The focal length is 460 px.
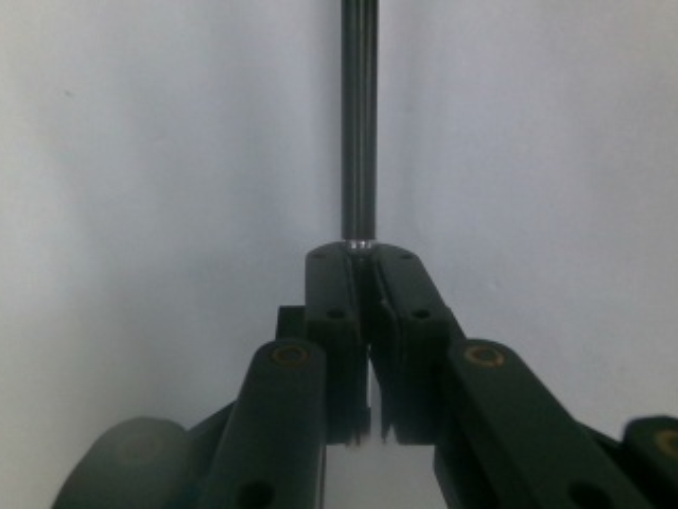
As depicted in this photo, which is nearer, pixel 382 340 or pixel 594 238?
pixel 382 340

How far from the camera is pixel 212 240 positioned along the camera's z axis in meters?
0.119

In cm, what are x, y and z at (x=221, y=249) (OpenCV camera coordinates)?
(-3.1, -0.1, 11.9)

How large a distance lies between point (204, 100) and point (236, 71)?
11 millimetres

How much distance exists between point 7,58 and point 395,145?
0.103 meters

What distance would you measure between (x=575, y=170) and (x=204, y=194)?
9.4 centimetres

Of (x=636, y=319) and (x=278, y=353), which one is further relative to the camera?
(x=636, y=319)

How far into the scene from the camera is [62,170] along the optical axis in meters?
0.117

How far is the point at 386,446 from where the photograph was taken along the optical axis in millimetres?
124

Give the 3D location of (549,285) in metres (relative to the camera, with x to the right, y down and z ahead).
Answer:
(0.054, 0.008, 0.120)

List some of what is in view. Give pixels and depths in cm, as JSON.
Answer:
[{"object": "pen", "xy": [357, 117], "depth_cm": 9.2}]

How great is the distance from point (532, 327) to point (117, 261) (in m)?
0.110

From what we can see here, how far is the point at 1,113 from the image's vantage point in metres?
0.116

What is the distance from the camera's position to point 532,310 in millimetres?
121

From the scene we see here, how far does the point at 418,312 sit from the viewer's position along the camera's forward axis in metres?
0.074

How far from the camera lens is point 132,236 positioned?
11.9 centimetres

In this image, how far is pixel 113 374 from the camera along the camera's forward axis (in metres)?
0.123
